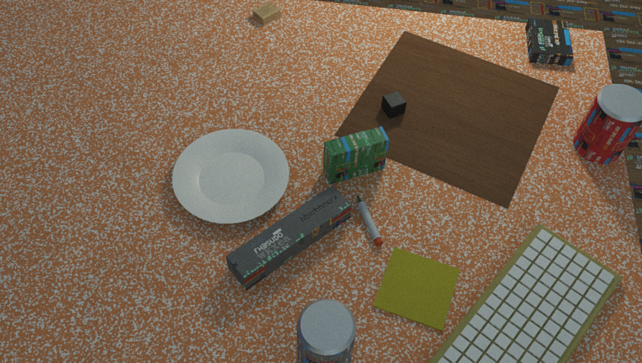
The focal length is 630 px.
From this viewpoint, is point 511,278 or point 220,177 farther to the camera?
point 220,177

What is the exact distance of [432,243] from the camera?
0.894 metres

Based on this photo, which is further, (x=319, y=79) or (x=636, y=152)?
(x=636, y=152)

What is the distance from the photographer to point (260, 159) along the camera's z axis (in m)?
0.965

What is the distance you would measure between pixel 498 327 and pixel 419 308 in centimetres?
10.3

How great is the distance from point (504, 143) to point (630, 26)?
171.6cm

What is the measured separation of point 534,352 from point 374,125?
0.420 metres

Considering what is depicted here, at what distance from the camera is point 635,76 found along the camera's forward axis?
2.226m

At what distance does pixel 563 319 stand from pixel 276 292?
375 mm

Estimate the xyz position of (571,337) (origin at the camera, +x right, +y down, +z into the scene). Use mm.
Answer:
(319, 199, 800)

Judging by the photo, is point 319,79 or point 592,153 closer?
point 592,153

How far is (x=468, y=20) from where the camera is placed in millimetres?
1163

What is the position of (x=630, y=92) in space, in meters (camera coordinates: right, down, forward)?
(0.450, -0.130, 0.918)

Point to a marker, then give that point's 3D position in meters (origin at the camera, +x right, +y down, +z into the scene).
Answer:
(369, 222), at (0.070, 0.059, 0.898)

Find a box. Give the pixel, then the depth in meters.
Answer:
(355, 155), 0.908 meters

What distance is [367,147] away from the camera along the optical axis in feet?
2.964

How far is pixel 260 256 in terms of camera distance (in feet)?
2.739

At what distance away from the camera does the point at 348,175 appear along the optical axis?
0.944m

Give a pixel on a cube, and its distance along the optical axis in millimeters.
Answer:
(394,104), 1003 millimeters

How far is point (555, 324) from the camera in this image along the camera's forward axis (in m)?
0.810
